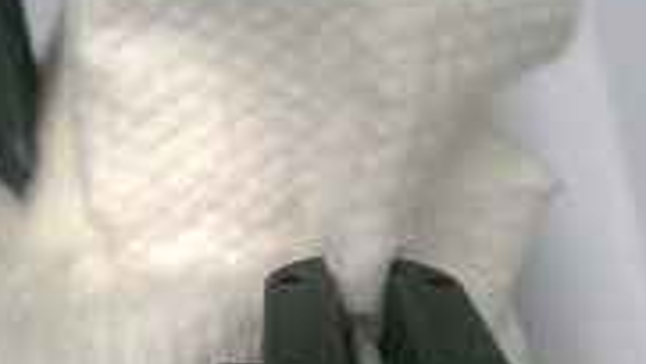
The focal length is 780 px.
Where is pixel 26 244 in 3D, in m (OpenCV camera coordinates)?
(-0.050, 0.011, 0.129)

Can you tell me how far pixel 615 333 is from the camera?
246mm

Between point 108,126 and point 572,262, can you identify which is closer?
point 108,126

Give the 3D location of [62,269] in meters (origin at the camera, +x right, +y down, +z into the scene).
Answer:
(-0.042, 0.014, 0.121)

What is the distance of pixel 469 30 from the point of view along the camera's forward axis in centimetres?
11.0

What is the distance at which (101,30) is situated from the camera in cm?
12.9

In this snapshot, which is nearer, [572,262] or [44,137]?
[44,137]

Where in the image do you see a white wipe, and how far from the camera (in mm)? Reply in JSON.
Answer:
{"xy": [308, 66], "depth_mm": 118}

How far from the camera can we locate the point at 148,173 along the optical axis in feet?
0.394

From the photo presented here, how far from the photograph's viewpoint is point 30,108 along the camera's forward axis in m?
0.138

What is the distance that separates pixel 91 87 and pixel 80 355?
0.154 ft

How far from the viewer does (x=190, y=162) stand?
119 millimetres

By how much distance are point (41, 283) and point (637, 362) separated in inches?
7.64

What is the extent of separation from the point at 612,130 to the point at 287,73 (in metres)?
0.186

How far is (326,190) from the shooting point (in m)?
0.117

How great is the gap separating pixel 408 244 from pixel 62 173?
0.062m

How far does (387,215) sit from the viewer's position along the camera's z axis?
11.2 centimetres

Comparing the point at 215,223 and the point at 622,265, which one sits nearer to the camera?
the point at 215,223
